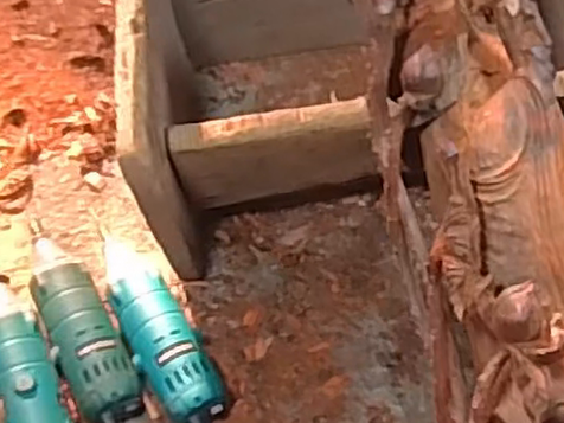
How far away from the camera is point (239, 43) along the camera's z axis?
0.912m

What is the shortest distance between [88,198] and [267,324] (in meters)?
0.237

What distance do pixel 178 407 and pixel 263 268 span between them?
0.168m

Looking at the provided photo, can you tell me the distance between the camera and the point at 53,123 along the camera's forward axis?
911 millimetres

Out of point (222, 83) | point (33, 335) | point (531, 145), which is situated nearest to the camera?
point (531, 145)

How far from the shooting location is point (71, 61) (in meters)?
0.960

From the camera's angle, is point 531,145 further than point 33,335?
No

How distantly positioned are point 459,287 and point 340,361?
276 millimetres

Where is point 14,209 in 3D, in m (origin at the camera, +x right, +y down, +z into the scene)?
(-0.266, -0.003, 0.850)

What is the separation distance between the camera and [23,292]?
77.0 cm

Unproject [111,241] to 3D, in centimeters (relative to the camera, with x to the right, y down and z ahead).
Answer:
(-16.0, 2.8, 79.4)

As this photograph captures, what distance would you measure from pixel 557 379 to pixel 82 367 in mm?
397

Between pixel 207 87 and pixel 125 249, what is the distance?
22.9 cm

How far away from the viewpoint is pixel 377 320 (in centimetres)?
74.5

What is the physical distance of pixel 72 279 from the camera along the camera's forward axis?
0.754m

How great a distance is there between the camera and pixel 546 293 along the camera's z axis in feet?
1.568

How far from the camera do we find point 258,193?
2.433 ft

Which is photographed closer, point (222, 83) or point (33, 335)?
point (33, 335)

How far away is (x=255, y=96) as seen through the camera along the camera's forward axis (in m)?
0.903

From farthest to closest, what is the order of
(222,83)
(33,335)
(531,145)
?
(222,83), (33,335), (531,145)

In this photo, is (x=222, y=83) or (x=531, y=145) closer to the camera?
(x=531, y=145)

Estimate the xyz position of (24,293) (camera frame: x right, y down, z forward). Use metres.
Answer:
(-0.233, 0.075, 0.773)

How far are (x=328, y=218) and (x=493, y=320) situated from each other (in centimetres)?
36.7
